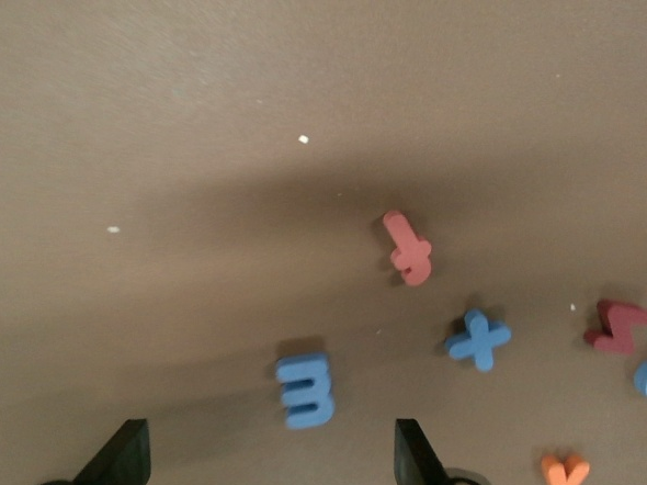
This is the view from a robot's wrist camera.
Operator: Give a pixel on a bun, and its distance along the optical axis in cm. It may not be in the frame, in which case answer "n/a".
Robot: n/a
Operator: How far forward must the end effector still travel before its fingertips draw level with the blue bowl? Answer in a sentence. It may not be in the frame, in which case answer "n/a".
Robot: n/a
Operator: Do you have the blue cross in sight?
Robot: Yes.
